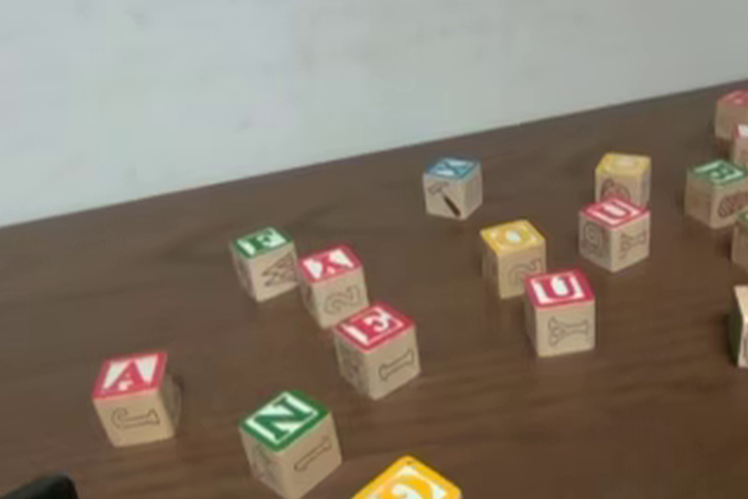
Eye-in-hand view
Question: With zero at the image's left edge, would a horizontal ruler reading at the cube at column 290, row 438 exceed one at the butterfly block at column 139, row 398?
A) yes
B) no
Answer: A

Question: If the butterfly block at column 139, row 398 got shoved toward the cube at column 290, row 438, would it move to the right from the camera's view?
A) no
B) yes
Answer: B

